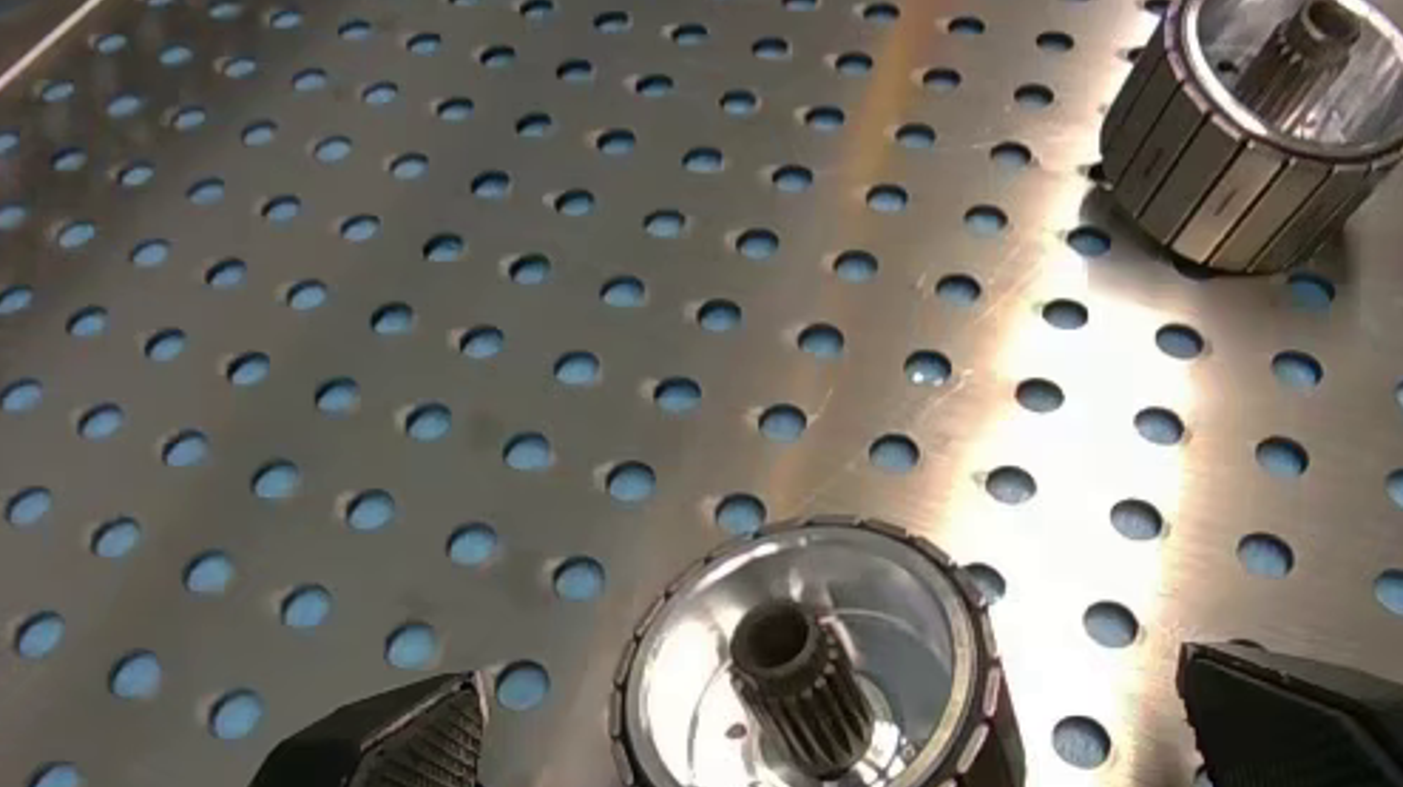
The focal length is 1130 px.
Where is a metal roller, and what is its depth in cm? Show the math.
Pixel: (1270, 100)
Edges: (1160, 26), (1354, 205)
Span in pixels = √((1354 - 1160)² + (205 - 26)²) = 264 px
Physical span ≈ 3.5 cm
Depth = focal length × physical span / span in pixels = 1130 × 3.5 / 264 = 15.0 cm
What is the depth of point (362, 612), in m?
0.134
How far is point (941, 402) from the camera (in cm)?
14.6
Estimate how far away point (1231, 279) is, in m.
0.155
